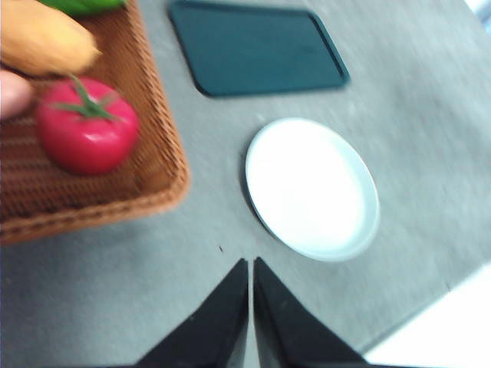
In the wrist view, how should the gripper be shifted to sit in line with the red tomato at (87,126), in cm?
Left: 12.8 centimeters and up: 1.8 centimeters.
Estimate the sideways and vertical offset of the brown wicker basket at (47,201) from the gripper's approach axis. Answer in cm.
Left: 17.9 centimeters and down: 5.0 centimeters.
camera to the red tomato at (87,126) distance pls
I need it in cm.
27.2 centimeters.
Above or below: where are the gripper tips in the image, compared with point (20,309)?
Above.
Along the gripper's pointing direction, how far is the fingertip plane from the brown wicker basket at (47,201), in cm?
17.6 centimeters.
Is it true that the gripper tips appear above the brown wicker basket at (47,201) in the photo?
No.
